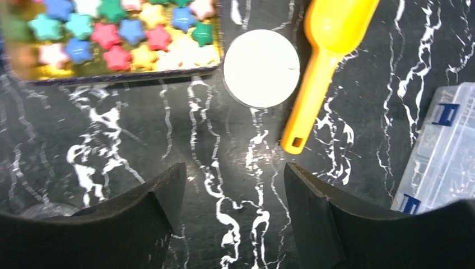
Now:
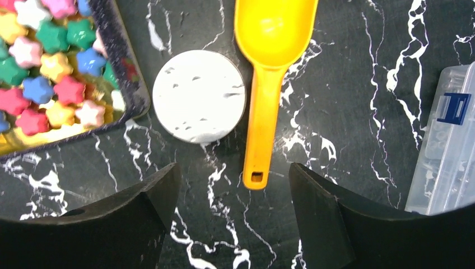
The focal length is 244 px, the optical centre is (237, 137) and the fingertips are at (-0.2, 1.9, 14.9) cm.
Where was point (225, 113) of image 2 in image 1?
[280, 87]
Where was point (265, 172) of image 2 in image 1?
[304, 139]
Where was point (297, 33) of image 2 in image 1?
[352, 32]
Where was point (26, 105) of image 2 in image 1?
[118, 41]
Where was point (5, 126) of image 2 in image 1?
[89, 56]
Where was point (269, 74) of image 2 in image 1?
[328, 58]
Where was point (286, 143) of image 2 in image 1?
[318, 122]
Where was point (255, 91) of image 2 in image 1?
[311, 71]
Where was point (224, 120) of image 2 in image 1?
[277, 93]
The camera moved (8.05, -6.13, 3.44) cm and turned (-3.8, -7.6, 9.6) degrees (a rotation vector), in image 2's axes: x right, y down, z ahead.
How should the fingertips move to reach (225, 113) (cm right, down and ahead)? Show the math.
Same point in image 1: (280, 87)
Lens distortion: small
Without the rotation = (280, 87) rotated by (3.8, 7.6, -9.6) degrees = (304, 58)
Disparity in x = 304 - 225 = 79 px
Pixels from centre = 304 - 237 = 67 px
Depth = (focal length × move right - pixels from centre × move ahead) / disparity = (244 × 8.05 - 67 × 3.44) / 79 = (1964.2 - 230.48) / 79 = 1733.72 / 79 = 21.9 cm
Right of the camera = (x - centre x) × depth / focal length = (225 - 237) × 21.9 / 244 = -1.1 cm
Down from the camera = (y - centre y) × depth / focal length = (113 - 137) × 21.9 / 244 = -2.2 cm
Offset = (right, down, depth) - fingertips = (-1.1, -2.2, 21.9) - (-0.2, 1.9, 14.9) = (-0.9, -4.1, 7.0) cm
Between the fingers? no
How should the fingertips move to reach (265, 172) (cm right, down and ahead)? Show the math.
Same point in image 1: (304, 139)
Lens distortion: small
Without the rotation = (304, 139) rotated by (3.8, 7.6, -9.6) degrees = (338, 108)
Disparity in x = 338 - 265 = 73 px
Pixels from centre = 338 - 237 = 101 px
Depth = (focal length × move right - pixels from centre × move ahead) / disparity = (244 × 8.05 - 101 × 3.44) / 73 = (1964.2 - 347.44) / 73 = 1616.76 / 73 = 22.1 cm
Right of the camera = (x - centre x) × depth / focal length = (265 - 237) × 22.1 / 244 = 2.5 cm
Down from the camera = (y - centre y) × depth / focal length = (172 - 137) × 22.1 / 244 = 3.2 cm
Offset = (right, down, depth) - fingertips = (2.5, 3.2, 22.1) - (-0.2, 1.9, 14.9) = (2.7, 1.3, 7.2) cm
Between the fingers? no
